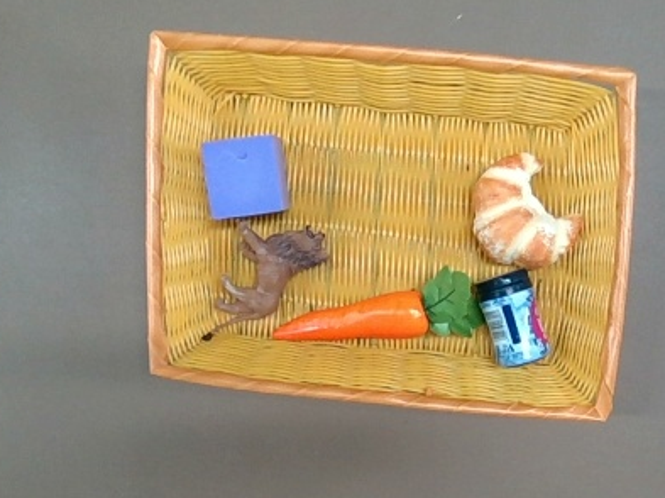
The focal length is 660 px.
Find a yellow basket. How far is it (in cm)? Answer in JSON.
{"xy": [391, 131], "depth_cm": 58.5}
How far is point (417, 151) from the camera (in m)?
0.586
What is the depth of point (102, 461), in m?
0.625
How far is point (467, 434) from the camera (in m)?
0.610
